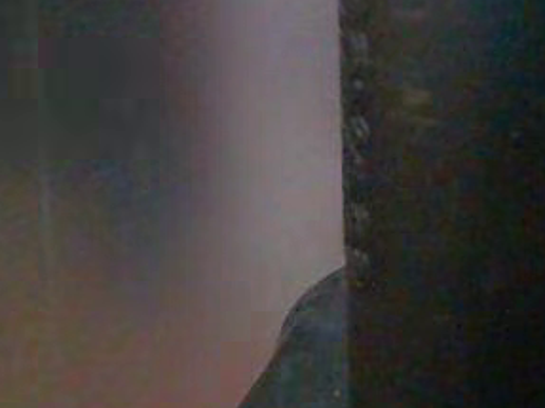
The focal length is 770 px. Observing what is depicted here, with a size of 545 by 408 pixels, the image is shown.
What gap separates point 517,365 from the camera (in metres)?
0.054

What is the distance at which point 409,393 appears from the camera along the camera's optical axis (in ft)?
0.189

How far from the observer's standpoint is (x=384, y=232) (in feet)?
0.186

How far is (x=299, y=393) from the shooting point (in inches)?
2.56

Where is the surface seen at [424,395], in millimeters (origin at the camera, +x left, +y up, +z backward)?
(-11, -15, -57)

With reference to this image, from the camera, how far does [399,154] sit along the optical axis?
0.180ft

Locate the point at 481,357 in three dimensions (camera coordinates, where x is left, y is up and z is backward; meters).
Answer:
(-0.015, -0.011, -0.054)

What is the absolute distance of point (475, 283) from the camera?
0.053m

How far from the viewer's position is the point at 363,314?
6.0 centimetres

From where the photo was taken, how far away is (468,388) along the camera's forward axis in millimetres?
55

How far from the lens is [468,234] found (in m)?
0.053
